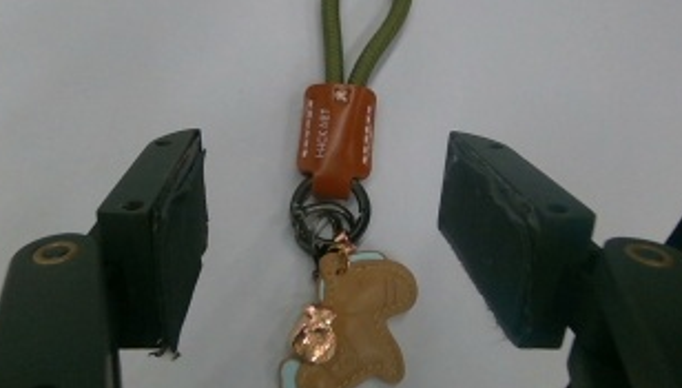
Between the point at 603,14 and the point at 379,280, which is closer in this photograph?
the point at 379,280

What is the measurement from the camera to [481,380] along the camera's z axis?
0.177m

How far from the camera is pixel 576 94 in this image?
20.4 cm

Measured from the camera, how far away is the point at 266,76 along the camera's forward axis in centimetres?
17.9

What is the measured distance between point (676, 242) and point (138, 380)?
20.8cm

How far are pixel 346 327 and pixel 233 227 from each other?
5.2 centimetres

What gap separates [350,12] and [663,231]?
15.0 cm

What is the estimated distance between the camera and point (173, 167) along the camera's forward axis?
0.089 m

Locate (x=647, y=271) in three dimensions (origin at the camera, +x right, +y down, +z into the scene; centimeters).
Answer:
(4.4, 1.1, 7.4)

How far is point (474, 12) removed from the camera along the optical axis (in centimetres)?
20.1

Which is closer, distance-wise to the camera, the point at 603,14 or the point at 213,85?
the point at 213,85

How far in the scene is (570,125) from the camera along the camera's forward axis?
201mm

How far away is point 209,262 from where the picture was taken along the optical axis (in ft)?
0.541

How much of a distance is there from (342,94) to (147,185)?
10.0 cm

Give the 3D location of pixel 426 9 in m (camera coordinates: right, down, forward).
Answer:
(0.034, -0.075, 0.197)

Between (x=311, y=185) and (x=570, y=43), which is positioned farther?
(x=570, y=43)

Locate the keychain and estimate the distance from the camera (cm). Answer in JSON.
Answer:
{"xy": [339, 231], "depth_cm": 16.7}

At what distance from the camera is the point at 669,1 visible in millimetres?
220
